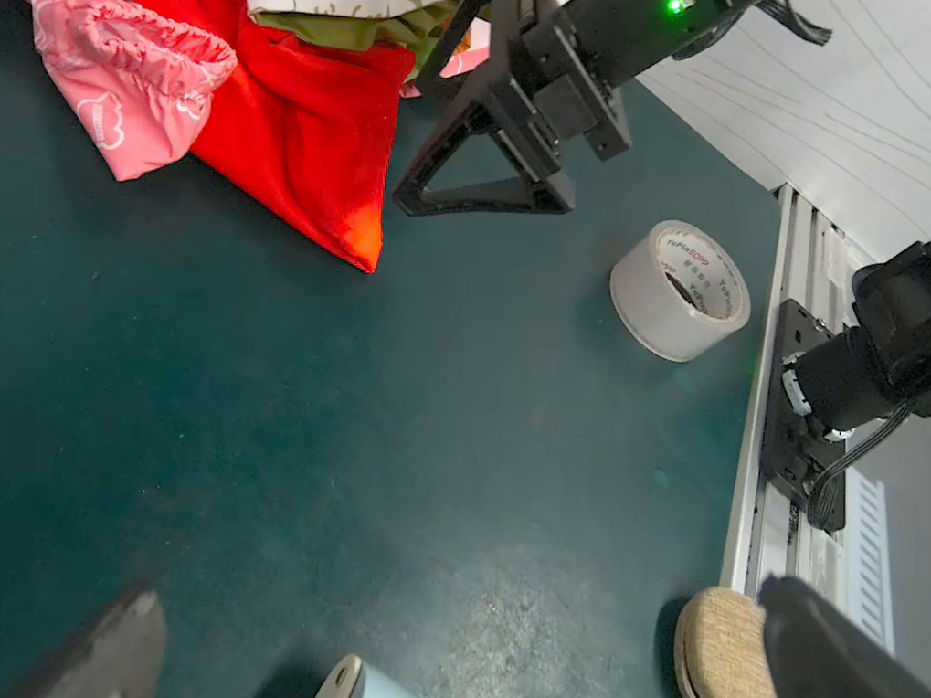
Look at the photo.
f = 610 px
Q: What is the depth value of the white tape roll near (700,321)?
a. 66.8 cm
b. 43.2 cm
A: b. 43.2 cm
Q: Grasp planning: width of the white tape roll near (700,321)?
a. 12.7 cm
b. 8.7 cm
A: b. 8.7 cm
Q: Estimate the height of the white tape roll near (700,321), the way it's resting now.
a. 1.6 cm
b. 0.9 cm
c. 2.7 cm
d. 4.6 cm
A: d. 4.6 cm
